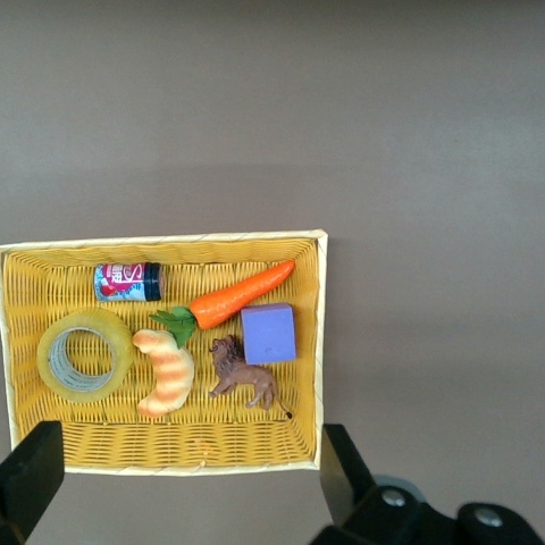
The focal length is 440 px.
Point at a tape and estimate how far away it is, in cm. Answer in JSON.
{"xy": [77, 386], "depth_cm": 54.8}
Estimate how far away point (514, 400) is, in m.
0.582
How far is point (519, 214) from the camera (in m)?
0.555
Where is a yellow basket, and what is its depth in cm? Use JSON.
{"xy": [216, 436], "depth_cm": 57.2}
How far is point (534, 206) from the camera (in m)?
0.554
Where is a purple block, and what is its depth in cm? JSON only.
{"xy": [269, 334], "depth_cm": 51.7}
